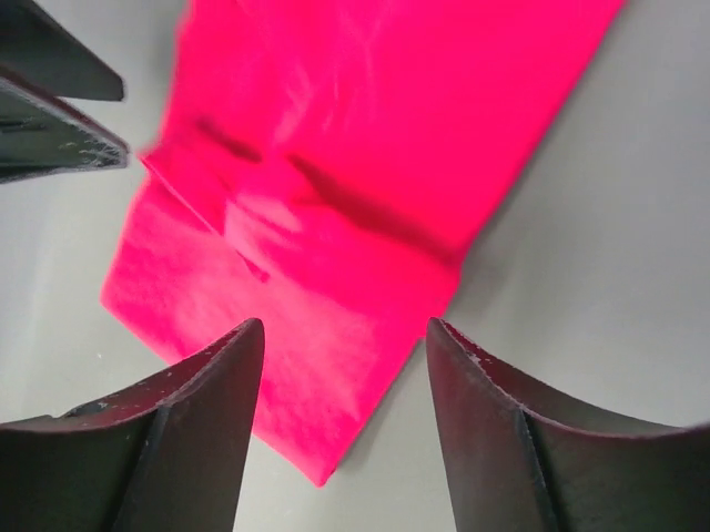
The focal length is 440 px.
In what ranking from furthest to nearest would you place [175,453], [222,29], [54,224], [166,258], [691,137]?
[54,224] > [166,258] > [222,29] > [691,137] > [175,453]

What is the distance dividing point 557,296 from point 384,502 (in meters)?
0.154

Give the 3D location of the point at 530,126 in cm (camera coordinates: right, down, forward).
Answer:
(7.6, -6.2, 18.7)

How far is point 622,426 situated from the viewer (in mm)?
65

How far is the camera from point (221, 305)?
0.265 meters

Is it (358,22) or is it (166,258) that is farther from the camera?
(166,258)

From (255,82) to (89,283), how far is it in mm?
213

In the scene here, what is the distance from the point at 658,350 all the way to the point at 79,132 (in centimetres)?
26.9

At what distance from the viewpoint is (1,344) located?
0.399 meters

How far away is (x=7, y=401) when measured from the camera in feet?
1.346

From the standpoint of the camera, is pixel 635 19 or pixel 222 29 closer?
pixel 635 19

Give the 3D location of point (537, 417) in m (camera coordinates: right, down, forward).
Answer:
(0.030, 0.024, 0.070)

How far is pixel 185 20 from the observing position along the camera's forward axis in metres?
0.246

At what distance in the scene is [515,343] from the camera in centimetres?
20.9

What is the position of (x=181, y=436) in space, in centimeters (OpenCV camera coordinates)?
(-3.1, 3.0, 7.6)

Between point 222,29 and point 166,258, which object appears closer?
point 222,29

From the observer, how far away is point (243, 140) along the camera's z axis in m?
0.245

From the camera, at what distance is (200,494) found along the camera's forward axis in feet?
0.285

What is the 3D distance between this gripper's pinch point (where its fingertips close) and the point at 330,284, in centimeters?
7.2

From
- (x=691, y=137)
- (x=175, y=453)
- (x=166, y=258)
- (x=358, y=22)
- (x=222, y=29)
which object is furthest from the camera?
(x=166, y=258)

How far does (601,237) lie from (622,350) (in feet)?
0.167

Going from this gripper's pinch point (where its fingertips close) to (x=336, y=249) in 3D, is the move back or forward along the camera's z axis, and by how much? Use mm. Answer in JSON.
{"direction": "forward", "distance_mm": 58}

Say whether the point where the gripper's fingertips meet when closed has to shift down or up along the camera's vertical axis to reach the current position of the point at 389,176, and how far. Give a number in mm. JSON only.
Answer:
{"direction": "up", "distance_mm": 66}

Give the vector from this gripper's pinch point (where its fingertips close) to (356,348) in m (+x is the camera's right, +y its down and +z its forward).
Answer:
(0.005, 0.022, 0.082)

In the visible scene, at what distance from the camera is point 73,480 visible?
51 millimetres

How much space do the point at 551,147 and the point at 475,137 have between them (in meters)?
0.034

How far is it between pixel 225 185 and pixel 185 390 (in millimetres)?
164
